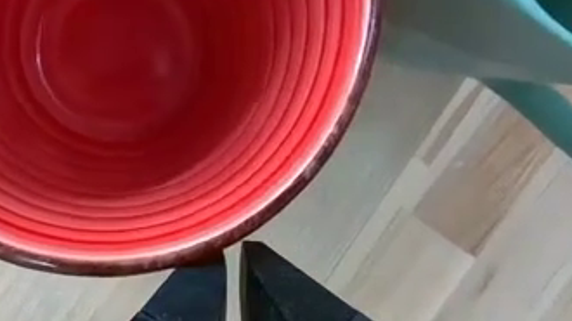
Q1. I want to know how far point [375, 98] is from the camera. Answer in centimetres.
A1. 20.7 centimetres

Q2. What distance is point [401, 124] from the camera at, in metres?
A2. 0.210 metres

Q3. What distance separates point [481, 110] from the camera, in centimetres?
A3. 26.7 centimetres

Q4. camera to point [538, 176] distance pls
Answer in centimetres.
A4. 27.7 centimetres

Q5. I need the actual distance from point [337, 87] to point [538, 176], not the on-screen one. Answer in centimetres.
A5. 21.1 centimetres

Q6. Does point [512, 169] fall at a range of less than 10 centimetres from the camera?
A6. No

